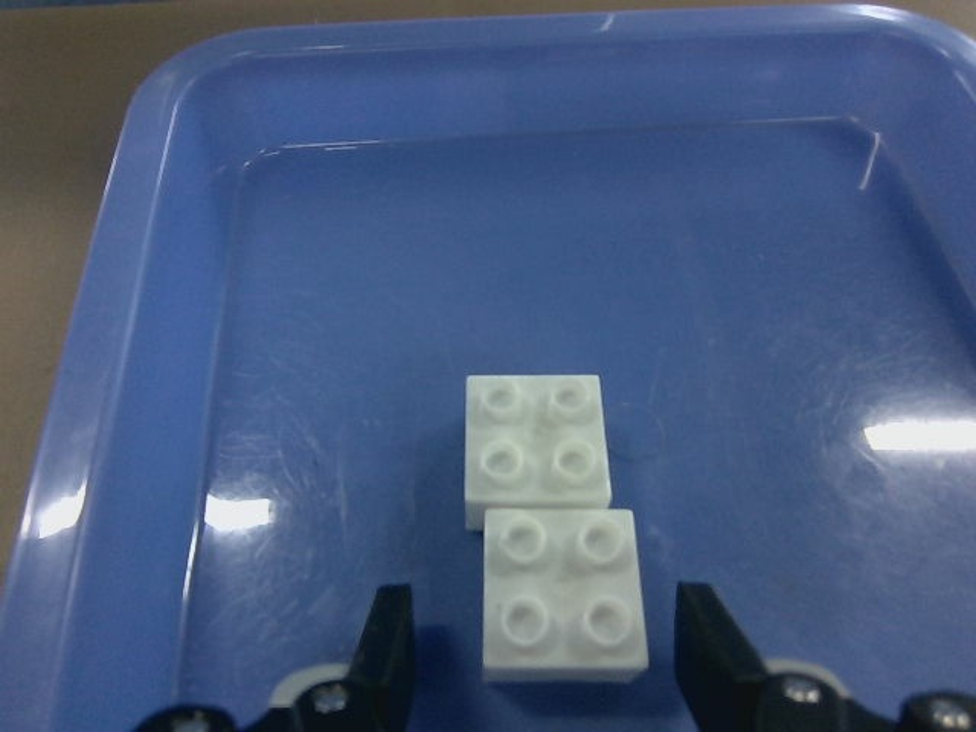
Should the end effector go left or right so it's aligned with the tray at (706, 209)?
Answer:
Looks like right.
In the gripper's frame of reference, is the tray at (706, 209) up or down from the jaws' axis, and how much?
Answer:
You'd move 3.9 inches up.
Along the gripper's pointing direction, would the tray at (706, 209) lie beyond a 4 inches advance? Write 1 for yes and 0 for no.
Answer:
0
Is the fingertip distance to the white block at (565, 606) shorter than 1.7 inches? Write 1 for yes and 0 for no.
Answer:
1
